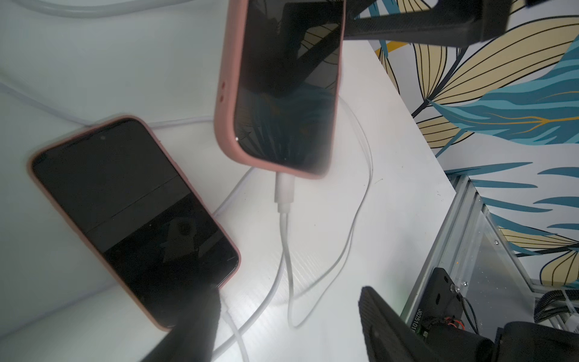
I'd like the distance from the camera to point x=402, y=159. 335 mm
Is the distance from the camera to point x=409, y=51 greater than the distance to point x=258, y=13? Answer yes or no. yes
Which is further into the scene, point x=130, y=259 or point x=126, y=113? point x=126, y=113
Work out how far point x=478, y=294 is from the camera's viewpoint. 345 mm
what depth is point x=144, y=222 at 152 mm
